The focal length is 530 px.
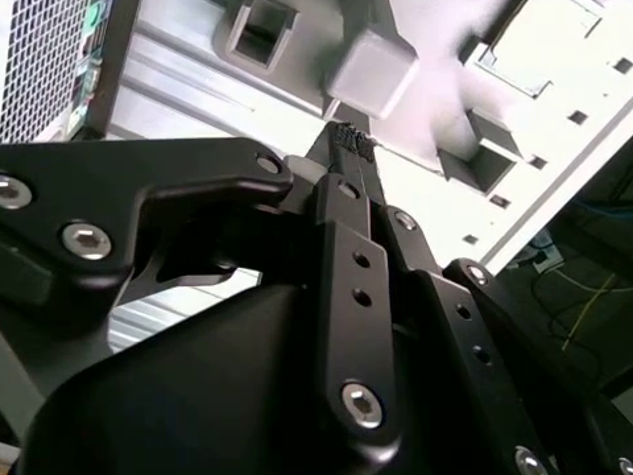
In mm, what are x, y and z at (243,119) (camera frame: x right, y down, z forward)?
(-52, -83, 372)

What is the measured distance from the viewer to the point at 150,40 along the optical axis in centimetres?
34.0

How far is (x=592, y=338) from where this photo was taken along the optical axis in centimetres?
164.0

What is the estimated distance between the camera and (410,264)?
0.392ft

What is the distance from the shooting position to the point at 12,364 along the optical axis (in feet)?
0.223

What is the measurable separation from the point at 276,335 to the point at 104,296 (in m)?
0.027

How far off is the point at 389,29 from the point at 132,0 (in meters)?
0.181

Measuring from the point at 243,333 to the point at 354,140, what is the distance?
4.12 inches

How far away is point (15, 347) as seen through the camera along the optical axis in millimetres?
68

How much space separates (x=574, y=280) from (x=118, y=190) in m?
1.616

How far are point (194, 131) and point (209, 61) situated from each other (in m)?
0.053

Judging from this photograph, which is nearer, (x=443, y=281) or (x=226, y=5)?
(x=443, y=281)

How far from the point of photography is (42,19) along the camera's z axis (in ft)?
0.740

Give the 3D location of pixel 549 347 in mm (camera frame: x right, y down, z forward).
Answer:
(52, 25, 117)

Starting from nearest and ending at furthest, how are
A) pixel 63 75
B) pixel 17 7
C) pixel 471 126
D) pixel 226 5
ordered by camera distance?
pixel 17 7, pixel 63 75, pixel 226 5, pixel 471 126

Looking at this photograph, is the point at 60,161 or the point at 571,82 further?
the point at 571,82

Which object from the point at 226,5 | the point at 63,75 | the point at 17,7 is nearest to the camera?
the point at 17,7

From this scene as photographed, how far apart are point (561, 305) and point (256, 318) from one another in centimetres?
166.0

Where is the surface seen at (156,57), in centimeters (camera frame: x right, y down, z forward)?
(-10.6, -11.9, 34.6)

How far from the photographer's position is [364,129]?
338 mm

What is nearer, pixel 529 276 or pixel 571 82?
pixel 571 82

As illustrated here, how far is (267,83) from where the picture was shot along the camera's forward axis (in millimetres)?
357

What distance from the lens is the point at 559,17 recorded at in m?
0.308
